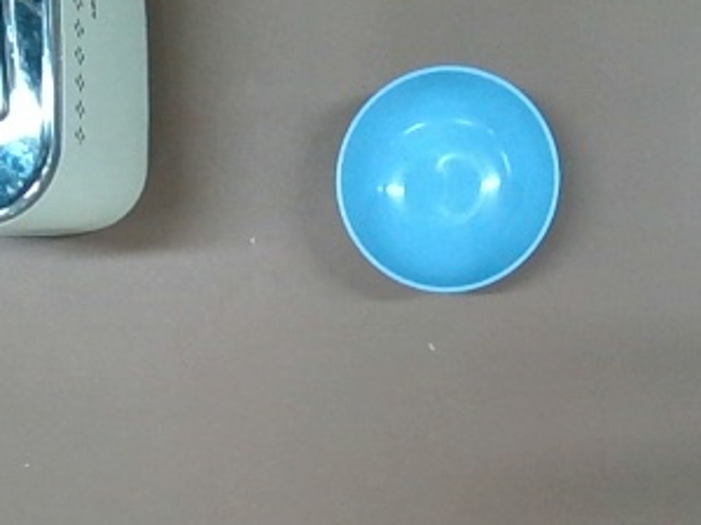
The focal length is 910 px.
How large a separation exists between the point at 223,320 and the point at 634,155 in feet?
0.97

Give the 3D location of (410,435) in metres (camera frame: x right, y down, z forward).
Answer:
(0.041, 0.120, 0.617)

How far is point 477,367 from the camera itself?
61.3 centimetres

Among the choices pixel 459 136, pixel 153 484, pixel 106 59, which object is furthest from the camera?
pixel 153 484

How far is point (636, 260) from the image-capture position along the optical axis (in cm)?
60.5

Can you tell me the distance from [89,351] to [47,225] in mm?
143

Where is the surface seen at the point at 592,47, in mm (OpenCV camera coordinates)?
(157, -137, 606)

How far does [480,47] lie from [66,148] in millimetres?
281

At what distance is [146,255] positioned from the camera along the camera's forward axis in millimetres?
626

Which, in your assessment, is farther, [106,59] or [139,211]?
[139,211]

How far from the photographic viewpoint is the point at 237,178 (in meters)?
0.62

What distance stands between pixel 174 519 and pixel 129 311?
5.89 inches

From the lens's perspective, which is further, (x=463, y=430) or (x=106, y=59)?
(x=463, y=430)

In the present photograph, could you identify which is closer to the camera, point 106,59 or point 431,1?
point 106,59

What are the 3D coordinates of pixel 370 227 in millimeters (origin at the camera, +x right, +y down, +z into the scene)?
(13, -21, 586)

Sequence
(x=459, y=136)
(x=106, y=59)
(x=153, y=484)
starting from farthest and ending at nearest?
(x=153, y=484) > (x=459, y=136) > (x=106, y=59)

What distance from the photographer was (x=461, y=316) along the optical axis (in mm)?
614

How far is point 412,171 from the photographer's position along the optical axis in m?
0.59

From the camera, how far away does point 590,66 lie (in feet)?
1.99

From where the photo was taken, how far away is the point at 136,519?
629mm

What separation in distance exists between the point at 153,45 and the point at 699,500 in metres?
0.48

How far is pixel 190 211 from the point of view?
24.57 inches

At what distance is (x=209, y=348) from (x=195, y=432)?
6.0 cm
